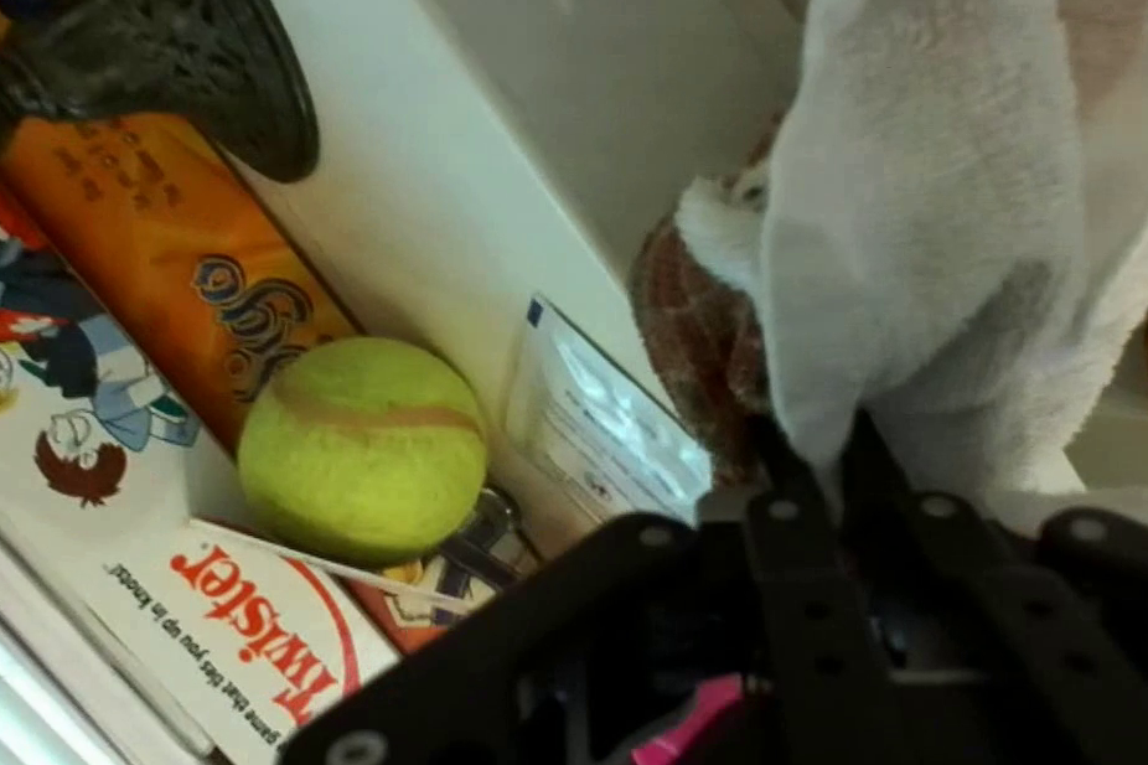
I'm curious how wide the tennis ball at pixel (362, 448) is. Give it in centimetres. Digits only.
6.2
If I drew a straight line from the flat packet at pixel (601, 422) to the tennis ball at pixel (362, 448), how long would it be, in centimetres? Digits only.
6.0
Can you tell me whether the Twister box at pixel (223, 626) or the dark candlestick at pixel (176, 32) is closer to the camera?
dark candlestick
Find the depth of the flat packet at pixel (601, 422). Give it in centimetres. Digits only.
20.3
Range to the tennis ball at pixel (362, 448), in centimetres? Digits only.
21.7
